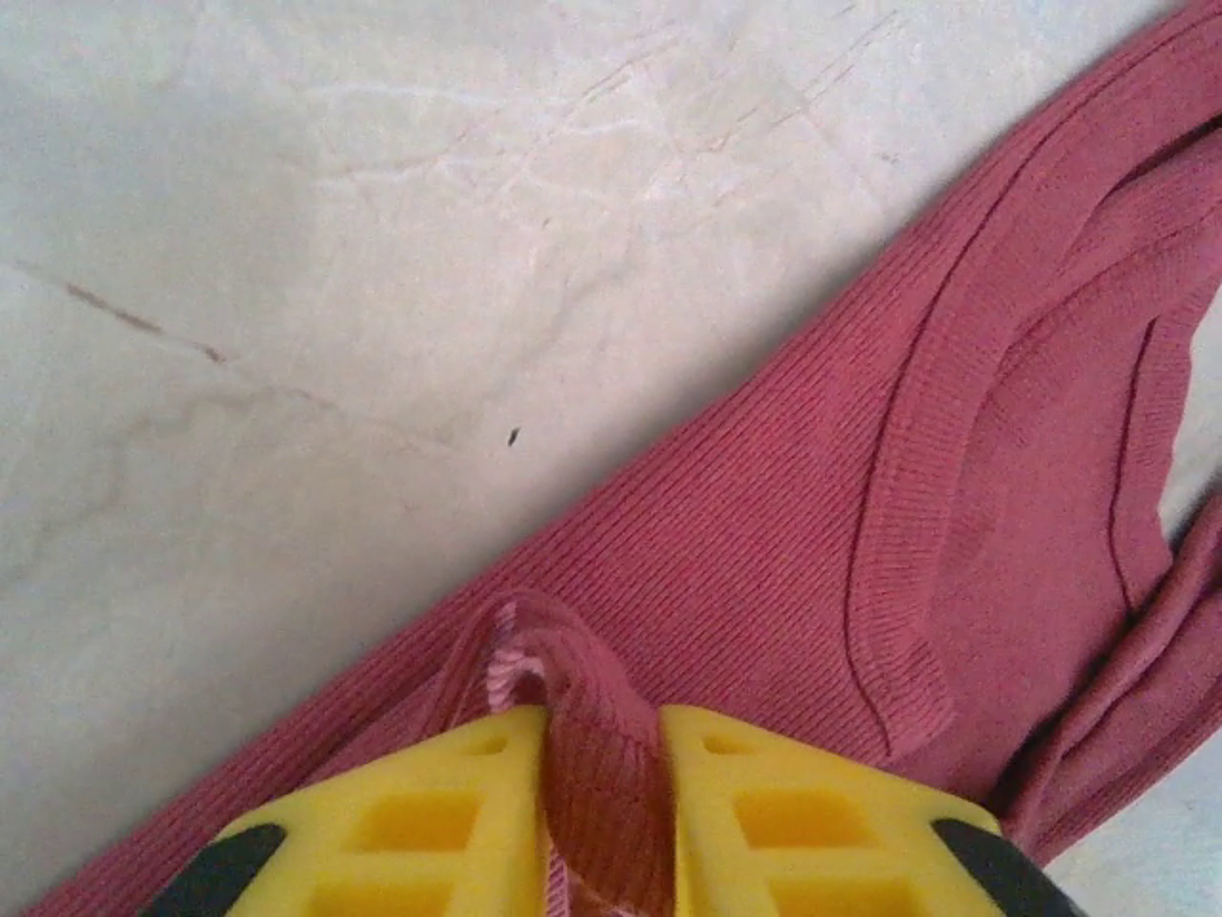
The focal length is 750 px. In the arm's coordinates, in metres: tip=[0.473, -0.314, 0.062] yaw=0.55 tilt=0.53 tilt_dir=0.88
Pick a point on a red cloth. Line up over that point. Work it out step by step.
Red cloth: at (898, 558)
Where the gripper would land: (500, 625)
Error right in the picture ≈ 0.075 m
Error up in the picture ≈ 0.001 m
Picture right, in the arm's axes = (cos(yaw), sin(yaw)) = (cos(0.55), sin(0.55)) = (0.853, 0.523)
Picture up, in the arm's axes = (-sin(yaw), cos(yaw)) = (-0.523, 0.853)
Move = error right * picture right + error up * picture up = 0.075 * (0.853, 0.523) + 0.001 * (-0.523, 0.853) = (0.063, 0.040) m
Goal = tip + move = (0.473, -0.314) + (0.063, 0.040) = (0.536, -0.274) m
Length of the move = sqrt(0.063^2 + 0.040^2) = 0.075 m
Lined up already (within 0.02 m)? 0.075 >= 0.02, so no
